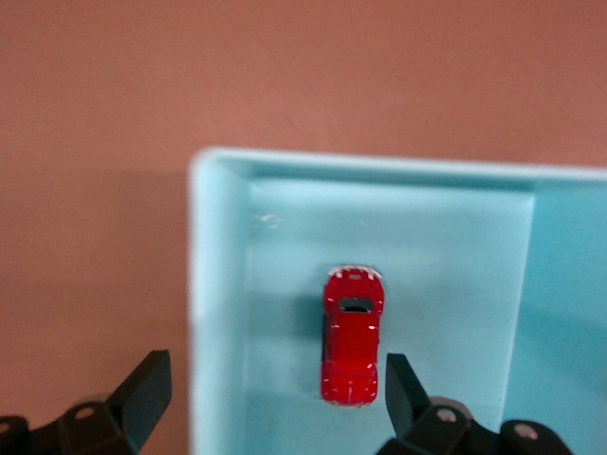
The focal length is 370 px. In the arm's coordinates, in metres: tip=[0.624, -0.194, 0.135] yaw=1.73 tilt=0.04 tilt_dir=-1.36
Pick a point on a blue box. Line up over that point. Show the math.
Blue box: at (487, 253)
Spot straight below the gripper: (298, 283)
Gap right in the picture ≈ 0.150 m
Gap up in the picture ≈ 0.025 m
Picture right, in the arm's axes = (cos(yaw), sin(yaw)) = (cos(1.73), sin(1.73)) = (-0.159, 0.987)
Picture up, in the arm's axes = (-sin(yaw), cos(yaw)) = (-0.987, -0.159)
Move = gap right * picture right + gap up * picture up = 0.150 * (-0.159, 0.987) + 0.025 * (-0.987, -0.159) = (-0.049, 0.144) m
New position = tip + move = (0.624, -0.194) + (-0.049, 0.144) = (0.575, -0.050) m
Distance to move = sqrt((-0.049)^2 + 0.144^2) = 0.152 m
Already lined up (within 0.02 m)? 0.152 >= 0.02, so no
